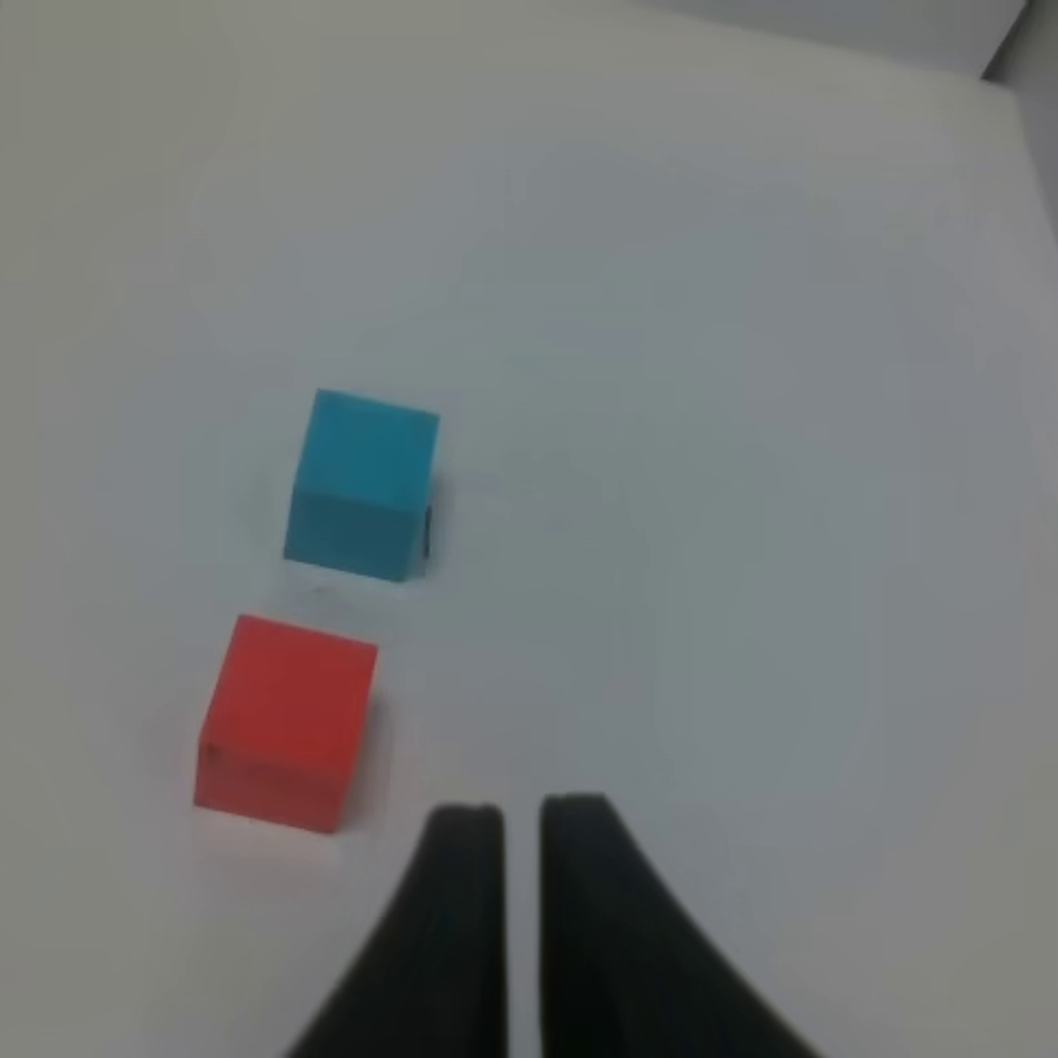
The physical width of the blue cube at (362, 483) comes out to 1.6 in.
